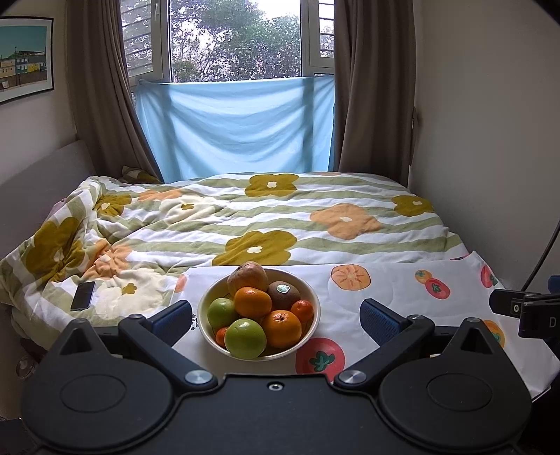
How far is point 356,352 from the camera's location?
0.367m

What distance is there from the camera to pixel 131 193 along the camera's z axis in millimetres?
1235

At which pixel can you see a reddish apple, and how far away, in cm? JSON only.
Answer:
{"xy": [247, 277], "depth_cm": 41.2}

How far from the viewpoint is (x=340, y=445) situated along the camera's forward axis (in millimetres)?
40

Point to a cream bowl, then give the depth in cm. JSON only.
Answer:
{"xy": [313, 301], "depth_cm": 41.8}

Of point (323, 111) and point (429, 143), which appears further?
point (323, 111)

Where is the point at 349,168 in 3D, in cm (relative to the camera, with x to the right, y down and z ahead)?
(47.2, -47.6, 158.5)

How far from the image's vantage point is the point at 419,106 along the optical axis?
1250 millimetres

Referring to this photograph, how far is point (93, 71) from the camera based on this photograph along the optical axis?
106.9 cm

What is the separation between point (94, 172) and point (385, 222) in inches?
68.61

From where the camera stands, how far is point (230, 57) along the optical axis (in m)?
1.310

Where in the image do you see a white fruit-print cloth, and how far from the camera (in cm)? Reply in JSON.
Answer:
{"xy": [392, 291], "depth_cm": 47.2}

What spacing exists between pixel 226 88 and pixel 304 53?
0.542 metres

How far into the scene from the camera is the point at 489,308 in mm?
399

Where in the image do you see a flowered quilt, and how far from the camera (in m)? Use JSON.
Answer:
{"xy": [266, 224], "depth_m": 1.027}

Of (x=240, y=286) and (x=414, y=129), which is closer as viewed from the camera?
(x=240, y=286)

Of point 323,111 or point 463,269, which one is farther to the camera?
point 323,111

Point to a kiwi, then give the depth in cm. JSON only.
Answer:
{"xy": [284, 295], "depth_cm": 42.1}

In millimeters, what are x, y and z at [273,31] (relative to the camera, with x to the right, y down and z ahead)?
(-13, -1316, 1233)

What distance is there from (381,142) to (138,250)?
1490mm

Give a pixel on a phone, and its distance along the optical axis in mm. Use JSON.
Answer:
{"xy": [83, 296], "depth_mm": 688}

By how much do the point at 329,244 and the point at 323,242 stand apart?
25 mm

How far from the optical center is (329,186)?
1.283 meters
